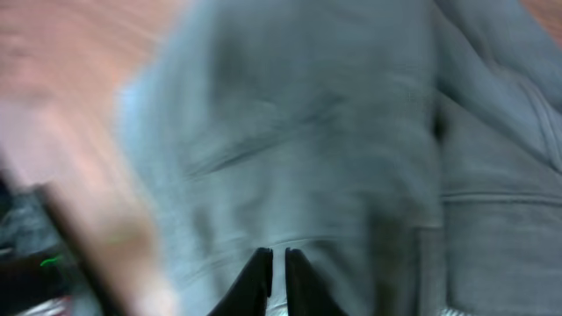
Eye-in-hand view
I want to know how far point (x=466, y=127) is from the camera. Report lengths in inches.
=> Around 6.6 inches
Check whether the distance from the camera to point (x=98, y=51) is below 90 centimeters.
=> Yes
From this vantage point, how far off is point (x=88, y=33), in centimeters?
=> Around 36.7 centimeters
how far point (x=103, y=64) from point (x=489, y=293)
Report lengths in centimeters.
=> Around 43.0 centimeters
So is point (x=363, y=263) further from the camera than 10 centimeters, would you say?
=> Yes
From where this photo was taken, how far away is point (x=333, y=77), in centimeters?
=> Around 20.0 centimeters
